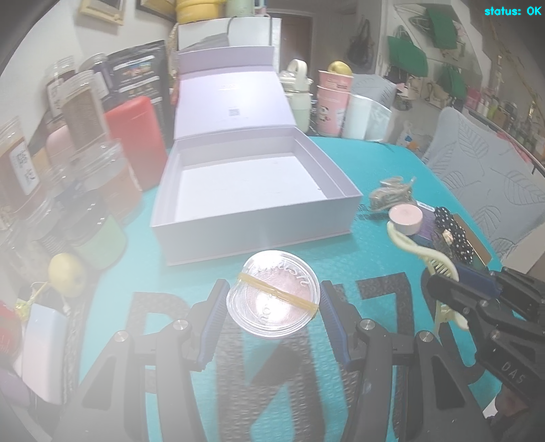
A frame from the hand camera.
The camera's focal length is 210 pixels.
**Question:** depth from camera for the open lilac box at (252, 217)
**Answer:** 193 mm.

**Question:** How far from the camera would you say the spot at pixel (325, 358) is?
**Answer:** 148 mm.

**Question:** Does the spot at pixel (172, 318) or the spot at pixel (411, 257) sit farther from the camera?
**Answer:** The spot at pixel (411, 257).

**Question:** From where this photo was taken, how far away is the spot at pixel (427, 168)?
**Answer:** 395 mm.

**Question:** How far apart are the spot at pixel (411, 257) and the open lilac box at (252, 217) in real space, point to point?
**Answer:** 206 mm.

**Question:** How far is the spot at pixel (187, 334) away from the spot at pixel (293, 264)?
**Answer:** 75 mm.

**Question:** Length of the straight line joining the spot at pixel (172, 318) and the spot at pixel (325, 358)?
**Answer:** 142 mm.

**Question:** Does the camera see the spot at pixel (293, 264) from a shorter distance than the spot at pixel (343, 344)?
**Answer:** No.

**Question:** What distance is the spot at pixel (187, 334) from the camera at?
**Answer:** 72 mm.

